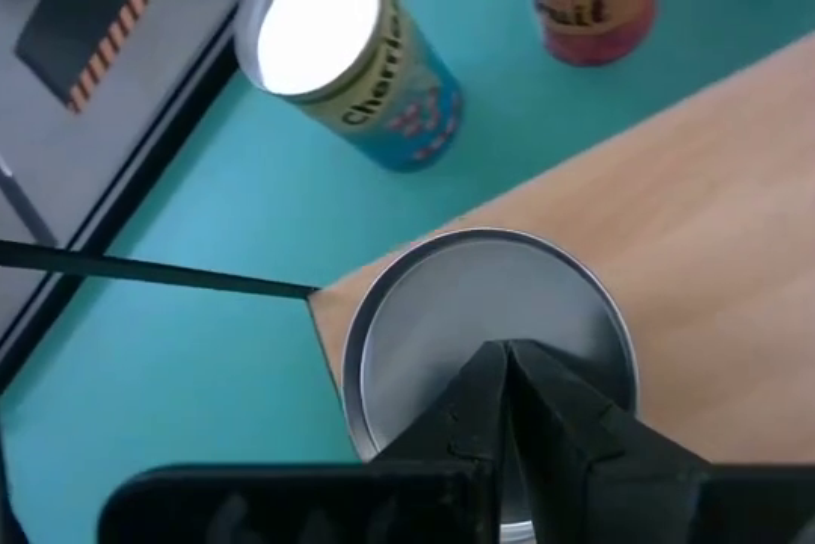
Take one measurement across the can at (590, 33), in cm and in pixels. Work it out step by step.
Actual size ≈ 4.9 cm
Edges: (544, 33), (646, 33)
Apparent size = 646 − 544 = 102 px
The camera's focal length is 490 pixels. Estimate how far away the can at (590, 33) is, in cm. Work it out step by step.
Distance = focal length × actual size / apparent size = 490 × 4.9 / 102 = 23.5 cm
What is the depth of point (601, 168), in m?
0.20
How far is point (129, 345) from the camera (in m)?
0.33
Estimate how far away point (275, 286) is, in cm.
21.1
